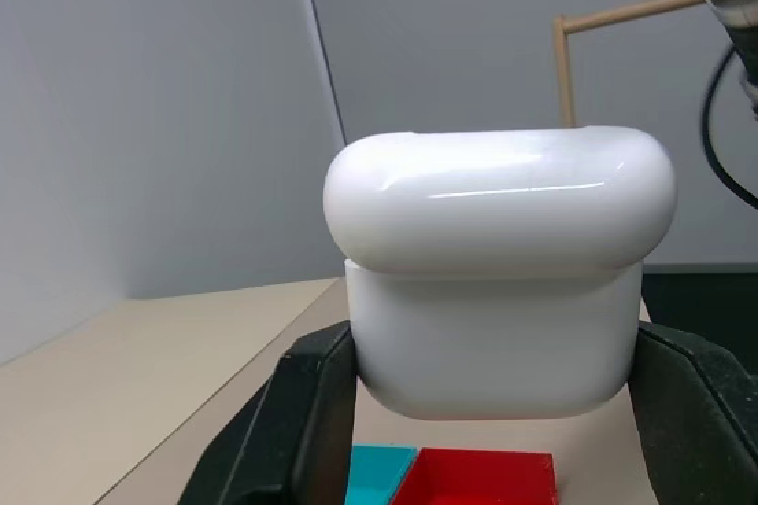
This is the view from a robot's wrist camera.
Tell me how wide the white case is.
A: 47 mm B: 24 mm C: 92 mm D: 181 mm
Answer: A
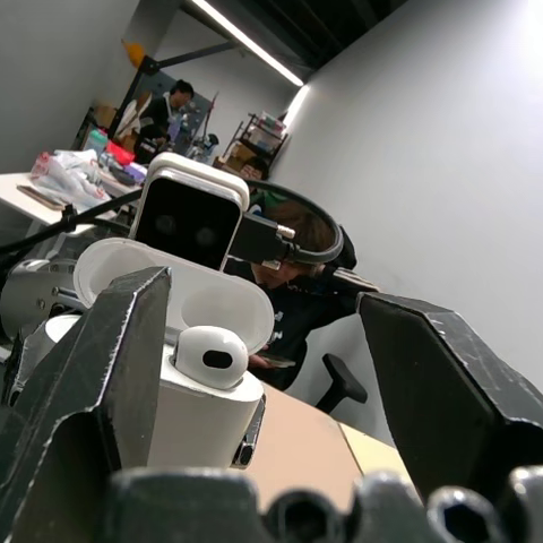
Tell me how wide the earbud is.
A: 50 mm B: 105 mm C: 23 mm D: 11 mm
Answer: C
